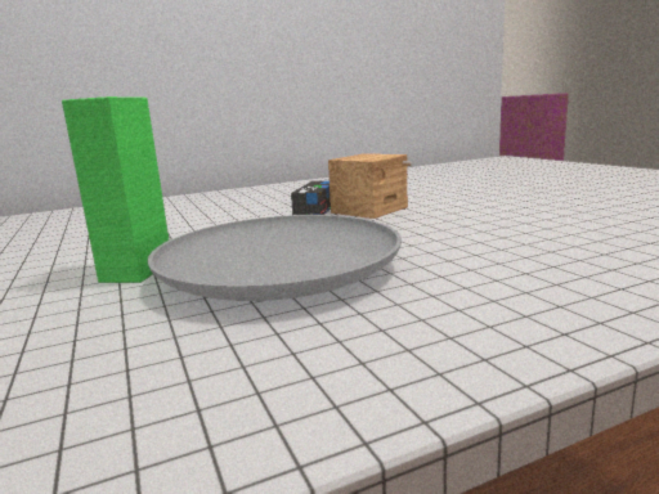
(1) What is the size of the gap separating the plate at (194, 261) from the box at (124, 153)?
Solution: about 0.8 centimetres
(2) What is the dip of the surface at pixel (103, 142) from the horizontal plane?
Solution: about 90 deg
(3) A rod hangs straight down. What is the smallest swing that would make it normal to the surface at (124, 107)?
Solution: about 90 deg
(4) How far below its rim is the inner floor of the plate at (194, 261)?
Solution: about 2.2 centimetres
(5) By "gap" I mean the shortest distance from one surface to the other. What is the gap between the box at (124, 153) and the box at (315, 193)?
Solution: about 18.5 centimetres
